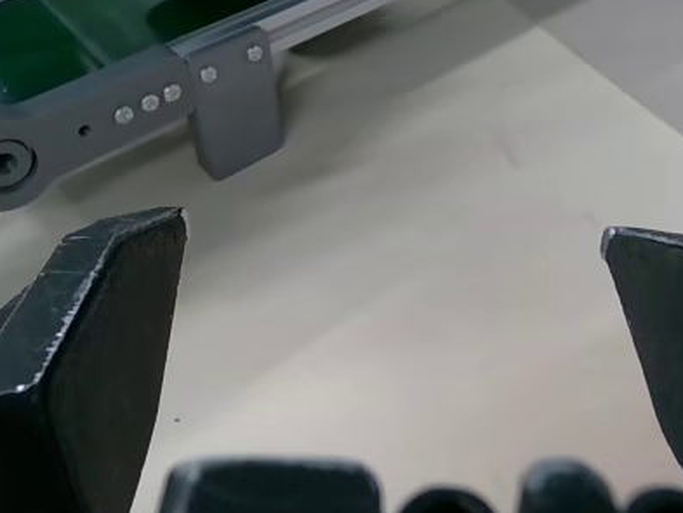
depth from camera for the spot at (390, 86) About 35.2 centimetres.
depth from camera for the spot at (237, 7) About 28.6 centimetres.
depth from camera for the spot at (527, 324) About 25.0 centimetres.
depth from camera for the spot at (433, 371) About 24.0 centimetres.
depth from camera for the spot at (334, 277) About 27.0 centimetres.
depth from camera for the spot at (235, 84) About 28.1 centimetres.
